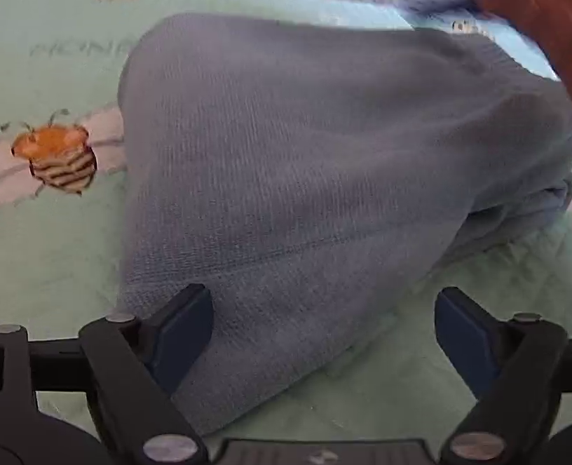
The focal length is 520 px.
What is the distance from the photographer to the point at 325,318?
16.1cm

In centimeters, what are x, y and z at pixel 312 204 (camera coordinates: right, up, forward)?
(0.9, 0.9, 17.0)

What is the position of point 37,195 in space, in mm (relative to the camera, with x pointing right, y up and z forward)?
(-121, 15, 233)

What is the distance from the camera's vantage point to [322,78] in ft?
0.706

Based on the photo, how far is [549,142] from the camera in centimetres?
21.3

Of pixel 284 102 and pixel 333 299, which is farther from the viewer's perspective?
pixel 284 102

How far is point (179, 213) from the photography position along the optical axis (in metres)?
0.163

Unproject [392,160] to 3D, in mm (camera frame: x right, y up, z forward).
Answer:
(38, 26, 184)

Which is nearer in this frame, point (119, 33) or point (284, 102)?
point (284, 102)

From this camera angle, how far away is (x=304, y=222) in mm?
168

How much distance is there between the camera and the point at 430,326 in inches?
7.37

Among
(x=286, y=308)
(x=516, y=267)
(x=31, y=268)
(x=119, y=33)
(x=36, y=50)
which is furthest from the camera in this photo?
(x=119, y=33)

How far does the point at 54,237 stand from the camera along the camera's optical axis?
0.684ft

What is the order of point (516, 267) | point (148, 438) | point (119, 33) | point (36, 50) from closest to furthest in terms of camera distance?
point (148, 438), point (516, 267), point (36, 50), point (119, 33)

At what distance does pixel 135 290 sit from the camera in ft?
0.508

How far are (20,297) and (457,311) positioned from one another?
149 millimetres

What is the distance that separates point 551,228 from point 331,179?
15.1 centimetres

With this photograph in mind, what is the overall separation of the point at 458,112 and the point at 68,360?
0.191 metres

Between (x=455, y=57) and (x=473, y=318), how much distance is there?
0.658 ft

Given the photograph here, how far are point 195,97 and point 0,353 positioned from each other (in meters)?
0.132

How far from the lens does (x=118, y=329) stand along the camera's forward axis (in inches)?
3.99

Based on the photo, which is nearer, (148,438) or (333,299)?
(148,438)

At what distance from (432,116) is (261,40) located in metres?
0.088
